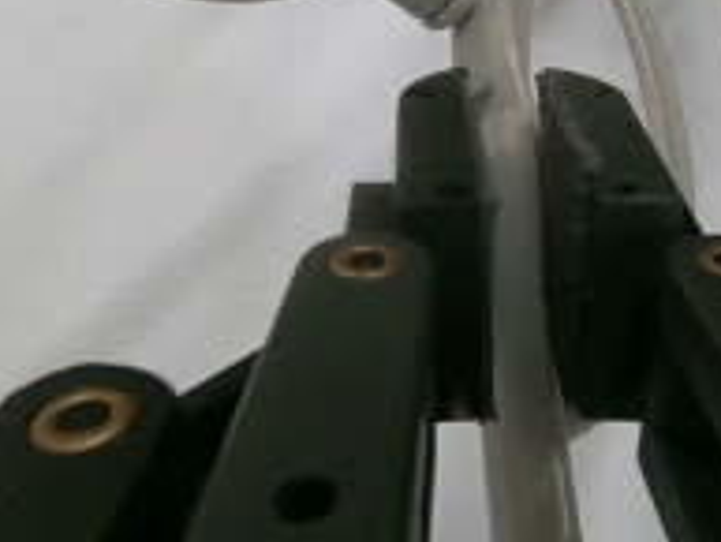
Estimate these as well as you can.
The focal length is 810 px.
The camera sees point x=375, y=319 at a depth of 71 mm.
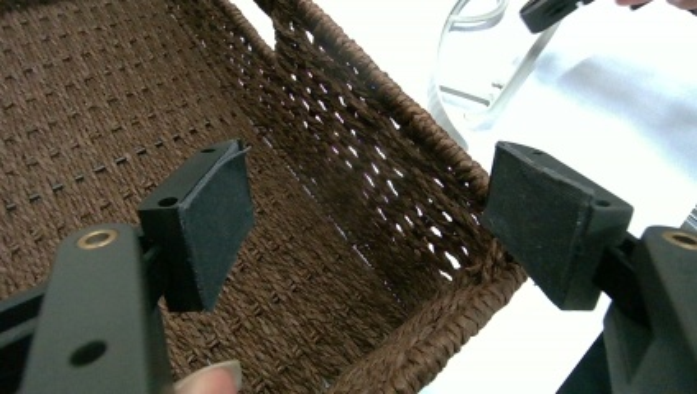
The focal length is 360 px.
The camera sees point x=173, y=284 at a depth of 79 mm.
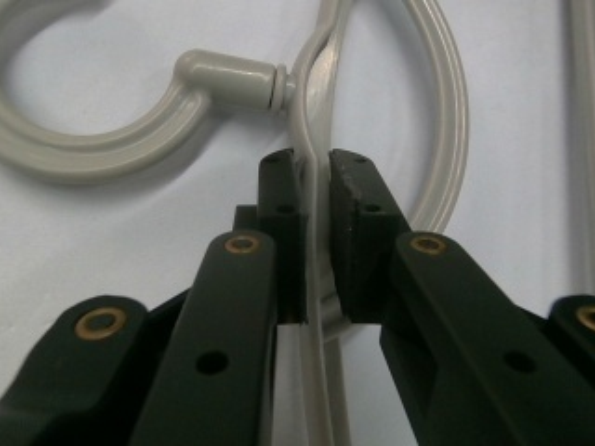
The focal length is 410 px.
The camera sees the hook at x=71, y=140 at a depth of 99 mm.
